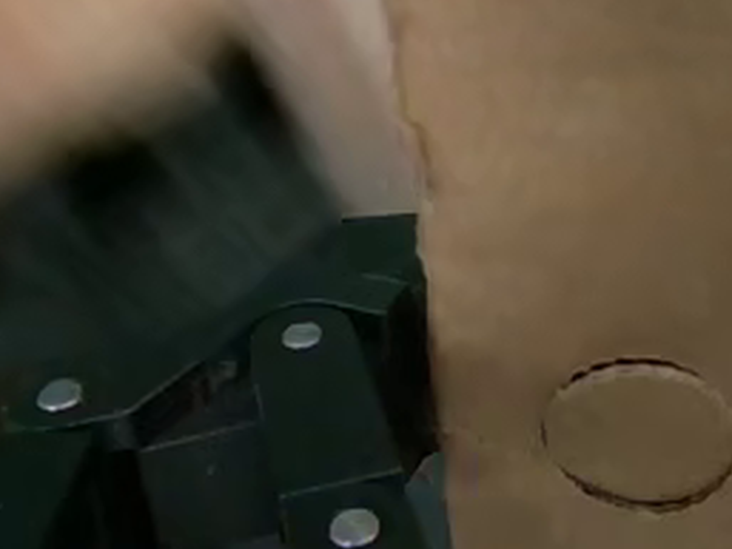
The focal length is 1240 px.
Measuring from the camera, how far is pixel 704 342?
0.125 metres

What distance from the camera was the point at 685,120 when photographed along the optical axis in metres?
0.115

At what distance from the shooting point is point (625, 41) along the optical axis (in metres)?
0.113

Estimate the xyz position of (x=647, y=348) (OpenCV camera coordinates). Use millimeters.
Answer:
(29, 8, 126)

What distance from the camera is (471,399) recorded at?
13.4cm

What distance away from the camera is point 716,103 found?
0.113 metres

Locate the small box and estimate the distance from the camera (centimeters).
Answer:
(665, 106), 11.5 centimeters

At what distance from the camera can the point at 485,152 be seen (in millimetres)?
121

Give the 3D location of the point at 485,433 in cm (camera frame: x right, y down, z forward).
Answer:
(1.3, 1.7, 13.5)

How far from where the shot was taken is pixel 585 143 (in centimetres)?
11.8

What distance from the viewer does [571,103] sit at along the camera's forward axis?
0.384 feet
